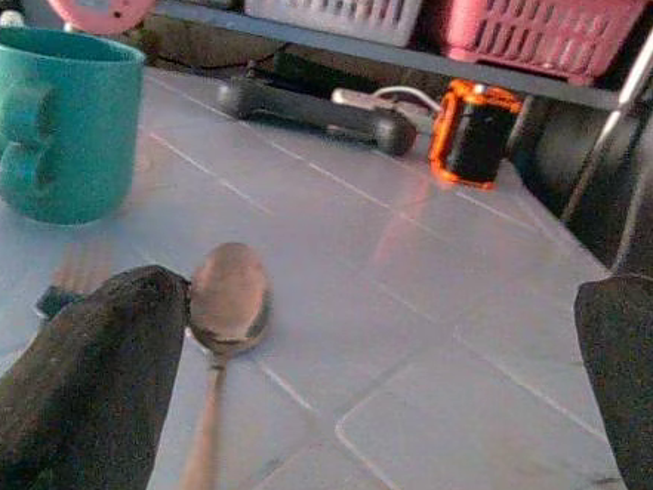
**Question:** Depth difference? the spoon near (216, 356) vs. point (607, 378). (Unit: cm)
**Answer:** approximately 16.5 cm

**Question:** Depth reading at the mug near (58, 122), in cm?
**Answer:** approximately 28.3 cm

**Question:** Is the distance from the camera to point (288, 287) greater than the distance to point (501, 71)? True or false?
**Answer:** false

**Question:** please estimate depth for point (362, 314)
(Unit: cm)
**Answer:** approximately 31.4 cm

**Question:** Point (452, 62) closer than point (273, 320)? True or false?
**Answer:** false

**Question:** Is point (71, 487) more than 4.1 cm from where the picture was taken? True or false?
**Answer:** true

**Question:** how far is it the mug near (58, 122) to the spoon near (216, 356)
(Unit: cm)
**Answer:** approximately 13.6 cm

